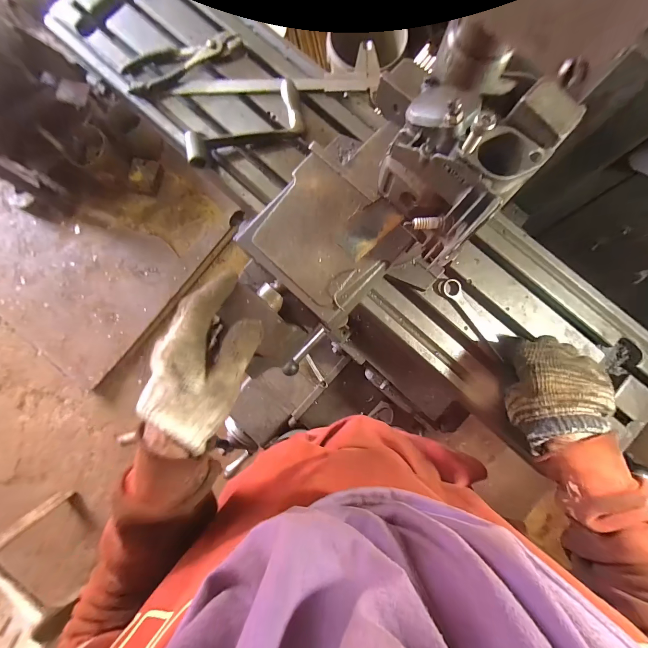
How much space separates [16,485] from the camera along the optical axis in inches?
44.60

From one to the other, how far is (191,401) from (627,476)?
0.433 metres

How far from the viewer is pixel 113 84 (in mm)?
483

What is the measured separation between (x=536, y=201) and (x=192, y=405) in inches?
26.75

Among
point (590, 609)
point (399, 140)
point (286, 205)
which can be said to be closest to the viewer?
point (590, 609)

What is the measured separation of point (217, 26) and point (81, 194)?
1.117 m

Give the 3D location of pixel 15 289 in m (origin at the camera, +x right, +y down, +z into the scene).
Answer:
(-1.293, -0.144, 1.267)

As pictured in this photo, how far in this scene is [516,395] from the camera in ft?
1.264

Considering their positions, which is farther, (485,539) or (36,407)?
(36,407)

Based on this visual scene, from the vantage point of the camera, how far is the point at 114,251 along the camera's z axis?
4.280 ft

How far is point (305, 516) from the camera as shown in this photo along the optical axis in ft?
0.683

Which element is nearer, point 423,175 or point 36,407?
point 423,175

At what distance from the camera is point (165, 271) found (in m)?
1.338

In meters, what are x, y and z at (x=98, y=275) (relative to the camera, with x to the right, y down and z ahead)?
(-0.956, -0.205, 1.283)

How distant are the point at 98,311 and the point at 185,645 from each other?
4.785ft

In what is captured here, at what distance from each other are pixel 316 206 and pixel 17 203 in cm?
152.7

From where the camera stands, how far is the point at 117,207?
1265 millimetres

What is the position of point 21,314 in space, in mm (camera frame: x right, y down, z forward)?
(-1257, -39, 1257)

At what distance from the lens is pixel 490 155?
0.781 feet

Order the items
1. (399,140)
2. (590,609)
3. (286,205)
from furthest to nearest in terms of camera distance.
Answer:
1. (286,205)
2. (399,140)
3. (590,609)

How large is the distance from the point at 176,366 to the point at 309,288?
0.470ft

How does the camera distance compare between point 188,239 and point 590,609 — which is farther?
point 188,239

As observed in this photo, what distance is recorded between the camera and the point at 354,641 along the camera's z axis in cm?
13.4
